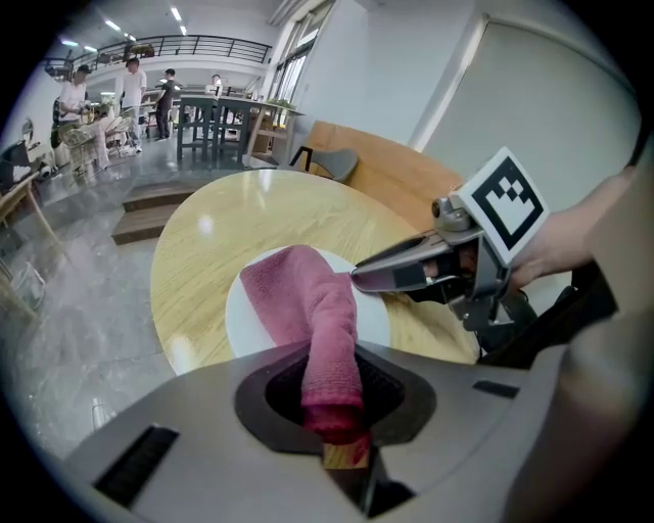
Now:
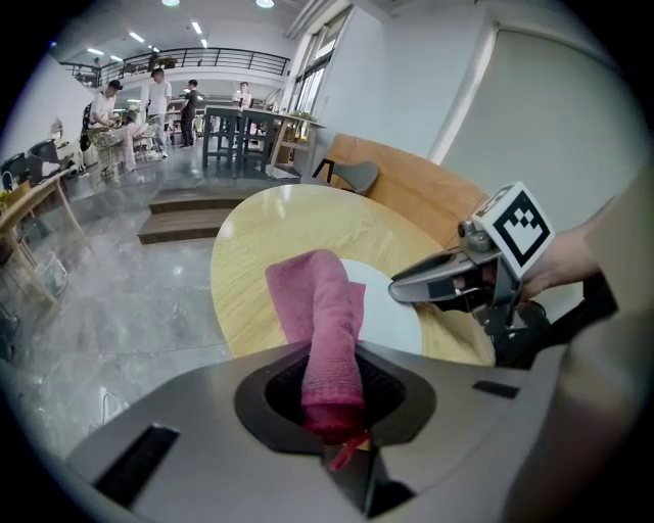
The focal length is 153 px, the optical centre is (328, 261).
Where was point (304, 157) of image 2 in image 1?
[282, 146]
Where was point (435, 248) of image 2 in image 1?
[410, 233]
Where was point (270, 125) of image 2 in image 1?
[247, 113]
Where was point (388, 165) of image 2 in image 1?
[368, 153]
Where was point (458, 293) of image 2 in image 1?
[429, 282]
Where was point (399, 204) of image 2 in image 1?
[378, 192]
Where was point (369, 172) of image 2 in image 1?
[348, 159]
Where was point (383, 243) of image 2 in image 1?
[354, 229]
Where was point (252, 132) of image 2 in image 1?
[229, 121]
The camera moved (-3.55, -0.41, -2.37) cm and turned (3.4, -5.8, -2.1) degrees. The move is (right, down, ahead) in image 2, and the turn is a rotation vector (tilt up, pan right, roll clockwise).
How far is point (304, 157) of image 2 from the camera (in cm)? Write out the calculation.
In image 1: (282, 146)
Lens distortion: too large to triangulate
Depth: about 198.5 cm
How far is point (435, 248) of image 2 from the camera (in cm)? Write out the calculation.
In image 1: (410, 233)
Lens distortion: too large to triangulate
Depth: about 42.2 cm
